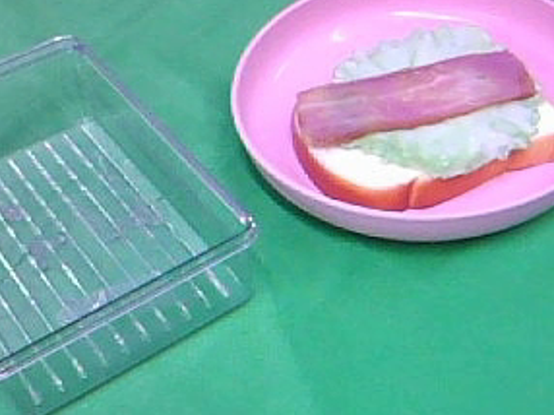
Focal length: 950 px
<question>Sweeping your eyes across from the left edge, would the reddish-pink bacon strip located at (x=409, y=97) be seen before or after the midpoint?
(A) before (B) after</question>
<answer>B</answer>
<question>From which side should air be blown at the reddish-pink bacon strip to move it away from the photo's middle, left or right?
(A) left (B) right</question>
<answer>A</answer>
